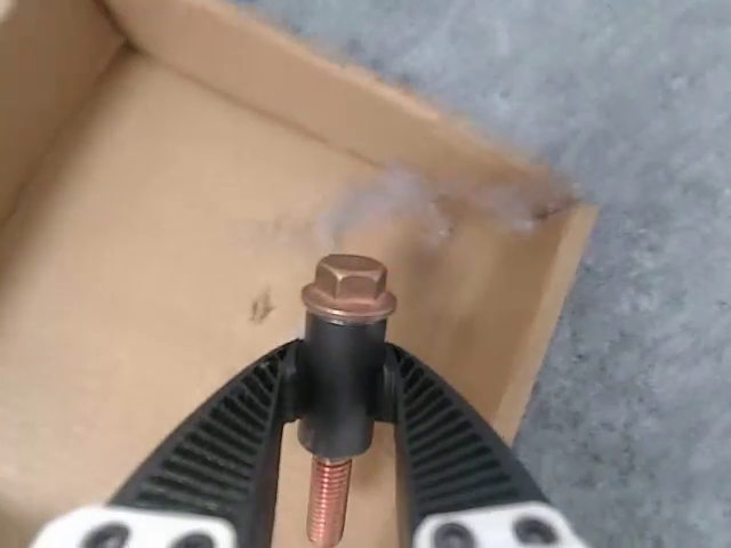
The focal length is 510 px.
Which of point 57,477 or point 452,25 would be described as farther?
point 452,25

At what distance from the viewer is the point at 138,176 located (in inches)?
6.92

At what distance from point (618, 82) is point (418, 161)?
0.097 metres

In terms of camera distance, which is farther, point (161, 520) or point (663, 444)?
point (663, 444)

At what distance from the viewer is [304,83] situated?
15.9cm

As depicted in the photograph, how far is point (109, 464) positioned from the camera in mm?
162

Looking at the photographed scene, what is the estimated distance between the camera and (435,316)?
18.0 cm

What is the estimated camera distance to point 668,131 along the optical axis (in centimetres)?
20.4

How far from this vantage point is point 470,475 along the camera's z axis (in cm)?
8.7

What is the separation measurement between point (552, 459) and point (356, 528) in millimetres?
69

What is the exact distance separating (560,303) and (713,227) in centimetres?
10.0

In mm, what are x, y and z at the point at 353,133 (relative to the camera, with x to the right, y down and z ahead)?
(-8, -48, 173)

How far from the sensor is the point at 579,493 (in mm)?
174

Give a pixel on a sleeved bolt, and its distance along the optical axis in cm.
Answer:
(338, 393), 11.3 cm

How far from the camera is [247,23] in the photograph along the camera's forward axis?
0.472 feet

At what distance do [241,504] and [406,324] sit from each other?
104mm

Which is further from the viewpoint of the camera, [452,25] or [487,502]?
[452,25]

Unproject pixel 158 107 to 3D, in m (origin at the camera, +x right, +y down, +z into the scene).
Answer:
(-0.076, -0.058, 0.180)
